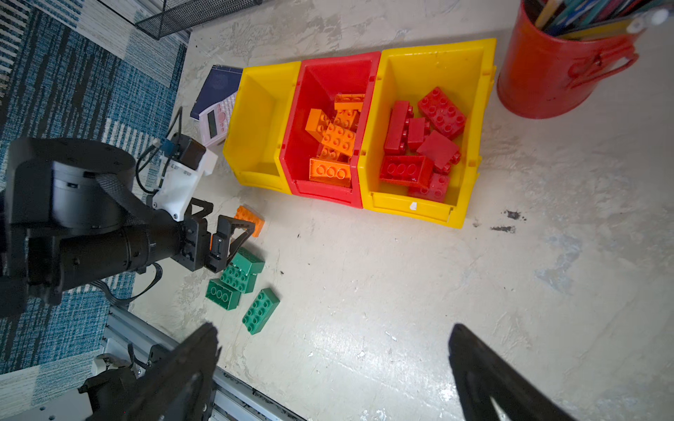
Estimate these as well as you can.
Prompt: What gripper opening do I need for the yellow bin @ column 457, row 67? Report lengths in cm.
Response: about 11.8 centimetres

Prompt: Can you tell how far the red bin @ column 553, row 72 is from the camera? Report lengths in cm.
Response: about 21.1 centimetres

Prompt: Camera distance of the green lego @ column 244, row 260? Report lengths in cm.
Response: about 39.9 centimetres

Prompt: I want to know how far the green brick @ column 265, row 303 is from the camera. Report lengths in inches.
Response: about 15.0 inches

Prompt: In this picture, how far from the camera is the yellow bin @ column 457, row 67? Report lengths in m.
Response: about 0.271 metres

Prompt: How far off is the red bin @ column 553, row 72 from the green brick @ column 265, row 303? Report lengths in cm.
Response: about 43.3 centimetres

